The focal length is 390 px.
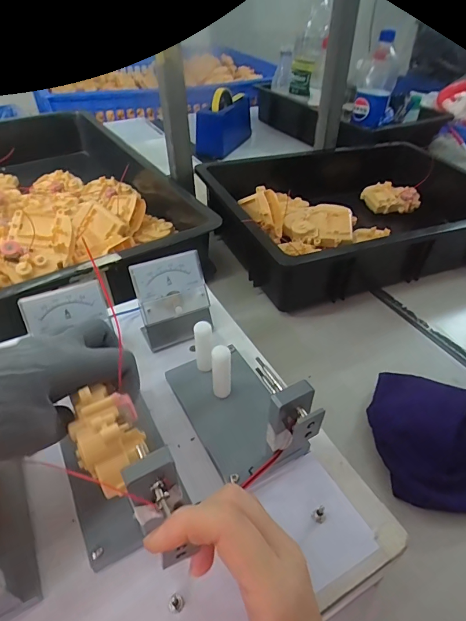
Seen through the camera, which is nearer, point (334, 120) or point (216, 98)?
point (334, 120)

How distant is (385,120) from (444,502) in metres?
0.805

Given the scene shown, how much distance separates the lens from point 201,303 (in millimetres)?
372

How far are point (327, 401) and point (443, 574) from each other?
0.555 feet

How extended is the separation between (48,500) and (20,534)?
0.081 ft

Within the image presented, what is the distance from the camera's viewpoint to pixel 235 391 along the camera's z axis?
33.1 centimetres

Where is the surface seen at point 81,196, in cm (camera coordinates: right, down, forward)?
(-26.6, -20.0, 68.9)

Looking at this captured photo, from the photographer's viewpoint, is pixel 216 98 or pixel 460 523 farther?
pixel 216 98

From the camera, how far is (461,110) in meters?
1.010

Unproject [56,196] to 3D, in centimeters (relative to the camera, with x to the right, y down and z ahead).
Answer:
(-30.3, -19.7, 67.4)

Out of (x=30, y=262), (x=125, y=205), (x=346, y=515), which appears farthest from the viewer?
(x=125, y=205)

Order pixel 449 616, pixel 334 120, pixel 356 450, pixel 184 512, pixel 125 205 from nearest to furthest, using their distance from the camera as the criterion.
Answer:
pixel 184 512
pixel 449 616
pixel 356 450
pixel 125 205
pixel 334 120

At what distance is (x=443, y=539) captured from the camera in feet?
1.047

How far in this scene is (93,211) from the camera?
0.548 meters

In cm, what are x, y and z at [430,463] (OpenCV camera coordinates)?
(17.0, 13.2, 33.8)

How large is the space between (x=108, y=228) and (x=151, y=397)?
0.988 feet

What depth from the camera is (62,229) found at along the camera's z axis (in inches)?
17.91

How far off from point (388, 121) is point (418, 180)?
0.265m

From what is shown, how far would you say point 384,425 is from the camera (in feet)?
1.208

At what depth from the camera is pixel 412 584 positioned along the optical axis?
31.3 cm

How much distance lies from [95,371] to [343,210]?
0.442 meters

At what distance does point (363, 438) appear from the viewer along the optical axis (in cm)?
37.6
